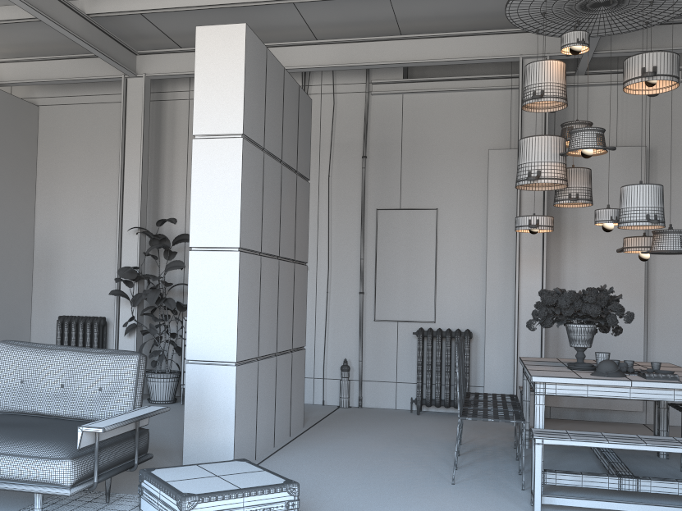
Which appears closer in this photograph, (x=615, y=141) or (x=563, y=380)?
(x=563, y=380)

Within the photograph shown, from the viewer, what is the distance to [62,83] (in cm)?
898

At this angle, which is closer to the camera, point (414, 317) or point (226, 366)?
point (226, 366)

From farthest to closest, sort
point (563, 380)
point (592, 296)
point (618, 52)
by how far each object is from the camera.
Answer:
1. point (618, 52)
2. point (592, 296)
3. point (563, 380)

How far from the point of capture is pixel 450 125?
28.2ft

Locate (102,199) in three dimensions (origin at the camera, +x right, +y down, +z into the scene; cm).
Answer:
(-310, -73, 941)

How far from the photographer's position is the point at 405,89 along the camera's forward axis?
343 inches

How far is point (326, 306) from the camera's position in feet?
28.5

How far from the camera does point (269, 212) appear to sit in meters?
5.90

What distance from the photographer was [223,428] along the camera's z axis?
16.8ft

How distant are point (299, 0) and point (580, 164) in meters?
3.51

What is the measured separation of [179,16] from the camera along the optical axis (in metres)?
8.01

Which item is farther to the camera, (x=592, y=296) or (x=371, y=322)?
(x=371, y=322)

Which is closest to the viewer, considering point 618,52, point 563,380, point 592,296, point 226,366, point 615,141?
point 563,380

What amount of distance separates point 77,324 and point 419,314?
14.1 ft

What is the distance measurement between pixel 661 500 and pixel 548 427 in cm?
273

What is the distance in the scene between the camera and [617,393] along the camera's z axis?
15.6 feet

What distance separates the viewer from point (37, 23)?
826 cm

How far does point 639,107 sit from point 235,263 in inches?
209

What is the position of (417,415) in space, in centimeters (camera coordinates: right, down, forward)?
(85, 178, 807)

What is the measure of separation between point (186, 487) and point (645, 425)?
19.6ft

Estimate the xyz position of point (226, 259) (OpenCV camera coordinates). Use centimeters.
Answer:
(-83, 3, 520)

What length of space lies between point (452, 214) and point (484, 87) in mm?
1492
